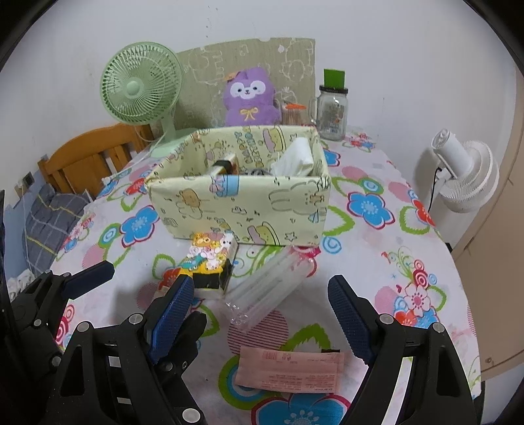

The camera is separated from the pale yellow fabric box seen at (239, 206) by nineteen centimetres.
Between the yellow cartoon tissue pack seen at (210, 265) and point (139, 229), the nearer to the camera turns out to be the yellow cartoon tissue pack seen at (210, 265).
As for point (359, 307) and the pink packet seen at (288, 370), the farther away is the pink packet seen at (288, 370).
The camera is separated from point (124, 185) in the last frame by thirty-nine centimetres.
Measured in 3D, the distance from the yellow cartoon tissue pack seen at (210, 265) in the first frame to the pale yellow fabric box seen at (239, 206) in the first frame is seven centimetres.
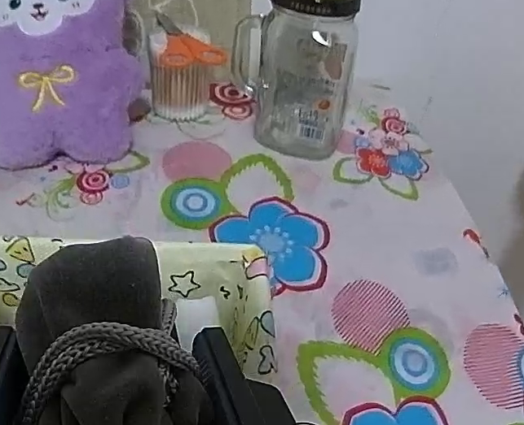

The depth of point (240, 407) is nine centimetres.
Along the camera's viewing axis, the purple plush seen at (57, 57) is thirty-four centimetres out.
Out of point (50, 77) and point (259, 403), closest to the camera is point (259, 403).
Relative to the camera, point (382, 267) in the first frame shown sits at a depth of twenty centimetres.
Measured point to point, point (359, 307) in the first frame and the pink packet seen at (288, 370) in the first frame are ten centimetres apart.
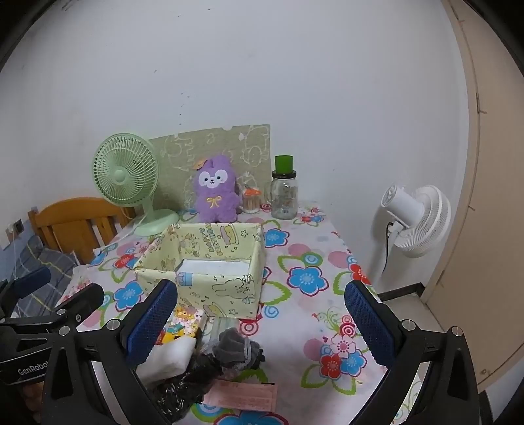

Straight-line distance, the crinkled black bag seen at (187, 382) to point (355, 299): twenty centimetres.
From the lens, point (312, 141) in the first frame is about twenty-five centimetres away.
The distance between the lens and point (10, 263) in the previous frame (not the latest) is twenty centimetres.
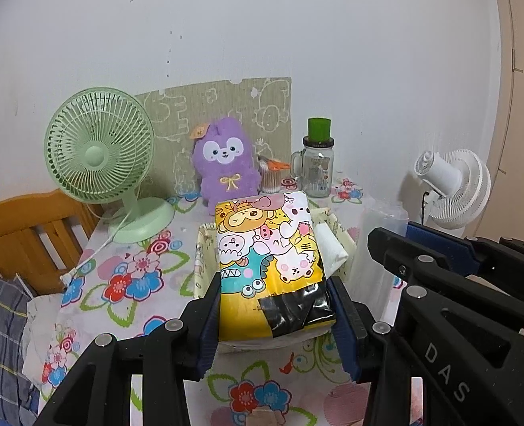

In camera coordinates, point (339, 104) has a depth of sixty-one centimetres.
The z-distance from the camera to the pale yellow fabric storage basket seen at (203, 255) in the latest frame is twenty-nine centimetres.
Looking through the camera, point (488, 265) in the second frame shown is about thirty-six centimetres away.
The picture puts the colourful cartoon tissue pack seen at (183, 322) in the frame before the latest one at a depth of twenty-six centimetres.
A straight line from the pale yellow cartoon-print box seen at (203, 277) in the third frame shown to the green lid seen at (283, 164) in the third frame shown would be thirty-nine centimetres long.
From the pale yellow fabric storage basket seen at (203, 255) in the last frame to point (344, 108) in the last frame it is fifty-six centimetres.
